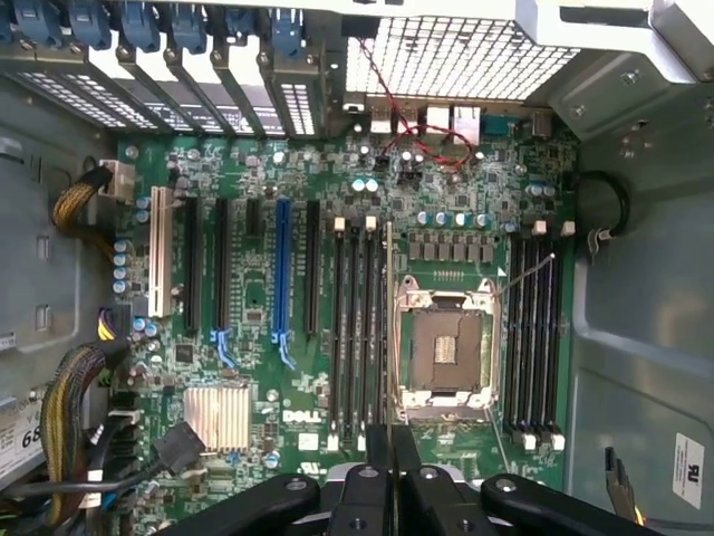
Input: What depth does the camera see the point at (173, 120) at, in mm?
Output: 273 millimetres
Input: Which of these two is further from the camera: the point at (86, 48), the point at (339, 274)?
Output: the point at (339, 274)
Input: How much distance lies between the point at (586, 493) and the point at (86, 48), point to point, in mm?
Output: 389 millimetres
